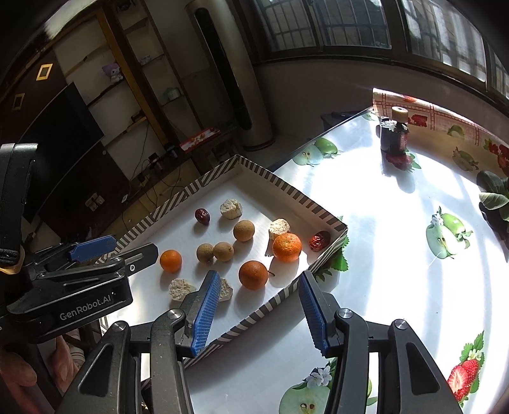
Which of the cork lid at pixel (400, 114) or the orange at pixel (287, 247) sits with a smaller gap to the image's lower border? the orange
Suppose a robot labels objects in order along a horizontal pass, and the cork lid at pixel (400, 114) gets a later label than the orange at pixel (287, 247). Did it start at the left or right? left
If you extend the line from the cork lid at pixel (400, 114) through the brown round fruit at pixel (244, 229) beyond the brown round fruit at pixel (244, 229), does it keep heading left or right horizontally? left
